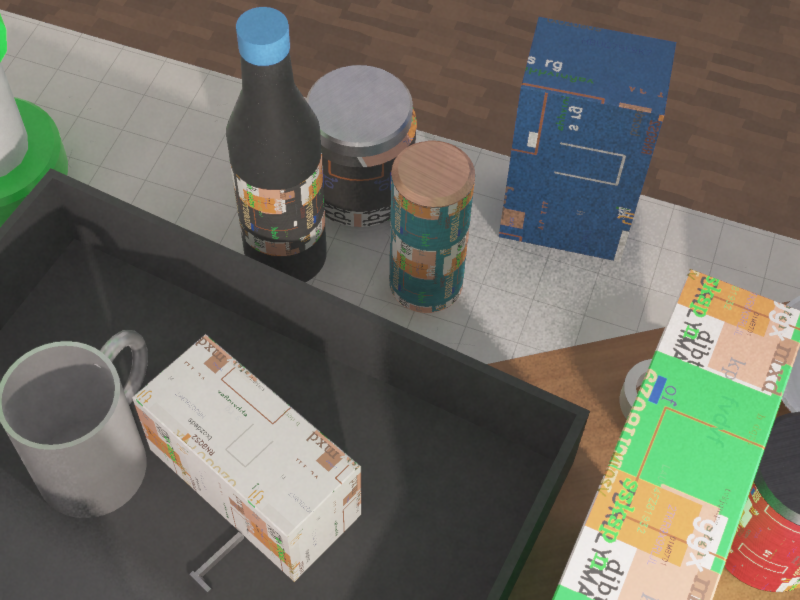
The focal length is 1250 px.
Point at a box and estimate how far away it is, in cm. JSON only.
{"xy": [584, 136], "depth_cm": 80.7}
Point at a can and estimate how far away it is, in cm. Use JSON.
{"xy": [429, 224], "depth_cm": 79.0}
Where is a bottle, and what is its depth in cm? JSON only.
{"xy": [276, 153], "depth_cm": 77.2}
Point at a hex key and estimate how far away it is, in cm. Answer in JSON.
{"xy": [212, 562], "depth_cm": 77.6}
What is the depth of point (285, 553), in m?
0.741
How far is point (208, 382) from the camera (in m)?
0.764
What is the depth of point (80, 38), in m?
1.020
